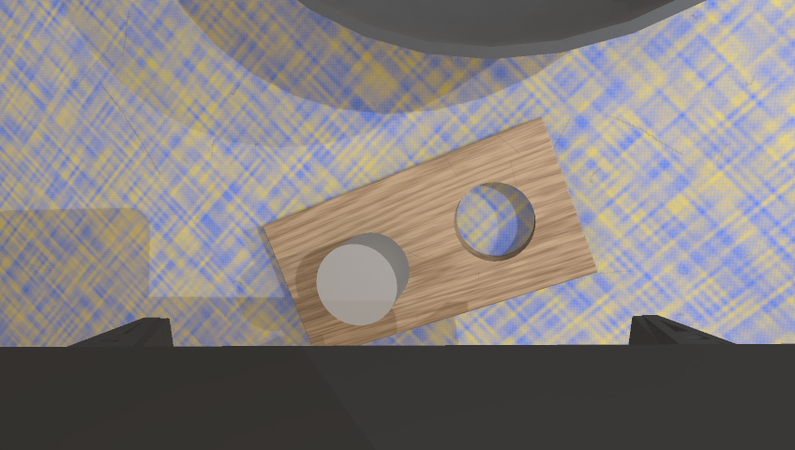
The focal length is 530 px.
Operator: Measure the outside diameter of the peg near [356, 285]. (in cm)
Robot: 2.8
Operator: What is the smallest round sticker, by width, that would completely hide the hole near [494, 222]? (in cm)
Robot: 2.8
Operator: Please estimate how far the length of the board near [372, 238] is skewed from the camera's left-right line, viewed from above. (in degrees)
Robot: 22
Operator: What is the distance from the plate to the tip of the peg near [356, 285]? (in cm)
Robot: 2.1
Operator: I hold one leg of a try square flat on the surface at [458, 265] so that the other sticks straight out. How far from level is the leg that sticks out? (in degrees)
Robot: 90
